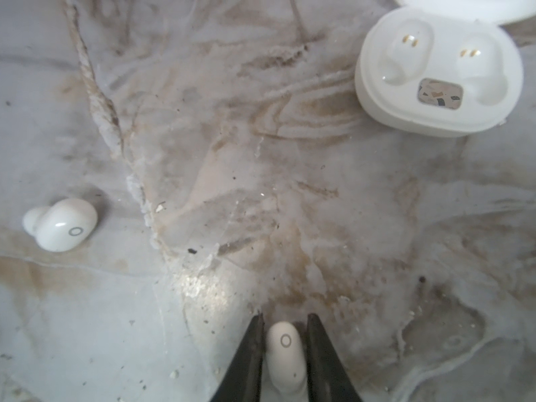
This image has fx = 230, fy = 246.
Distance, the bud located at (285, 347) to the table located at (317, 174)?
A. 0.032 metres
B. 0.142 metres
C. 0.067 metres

C.

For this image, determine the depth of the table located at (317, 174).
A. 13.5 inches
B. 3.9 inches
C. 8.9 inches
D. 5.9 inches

B.

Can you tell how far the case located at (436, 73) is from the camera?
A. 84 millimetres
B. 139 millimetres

A.

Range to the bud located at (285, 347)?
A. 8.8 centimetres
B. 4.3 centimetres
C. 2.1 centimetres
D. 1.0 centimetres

A.

